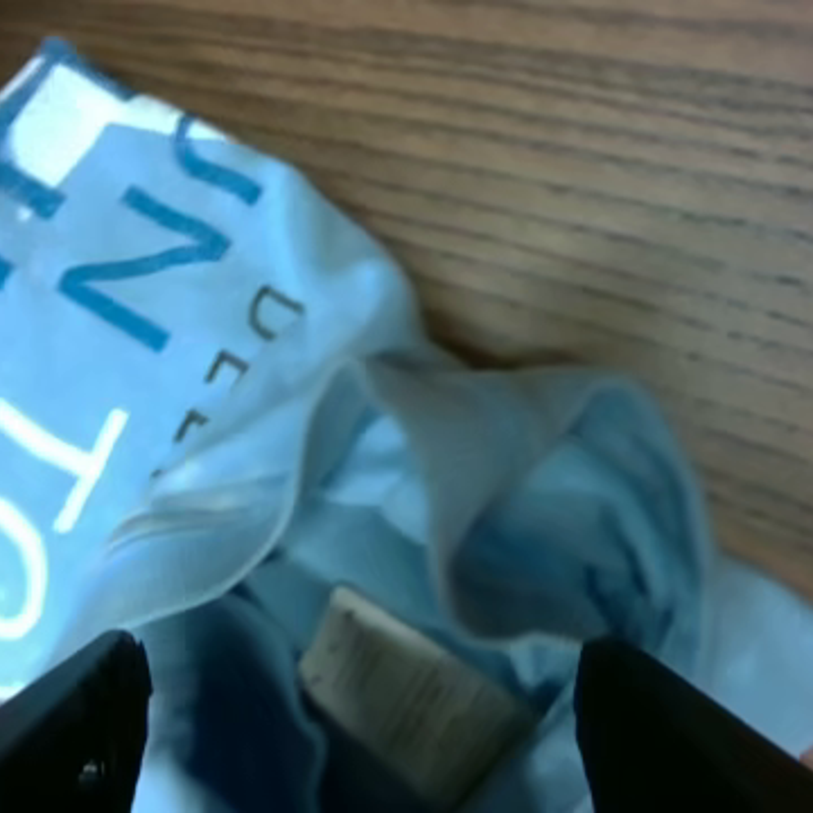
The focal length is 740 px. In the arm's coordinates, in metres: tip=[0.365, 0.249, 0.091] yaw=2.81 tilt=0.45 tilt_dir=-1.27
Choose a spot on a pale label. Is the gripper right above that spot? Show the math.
Pale label: at (400, 665)
Spot straight below the gripper: (431, 562)
Gap right in the picture: about -0.005 m
Gap up in the picture: about -0.020 m
Picture right, in the arm's axes = (cos(yaw), sin(yaw)) = (cos(2.81), sin(2.81)) = (-0.946, 0.326)
Picture up, in the arm's axes = (-sin(yaw), cos(yaw)) = (-0.326, -0.946)
Move = gap right * picture right + gap up * picture up = -0.005 * (-0.946, 0.326) + (-0.020) * (-0.326, -0.946) = (0.011, 0.017) m
New position = tip + move = (0.365, 0.249) + (0.011, 0.017) = (0.376, 0.266) m
Distance to move = sqrt(0.011^2 + 0.017^2) = 0.02025 m
Lined up (within 0.02 m)? 0.02025 >= 0.02, so no
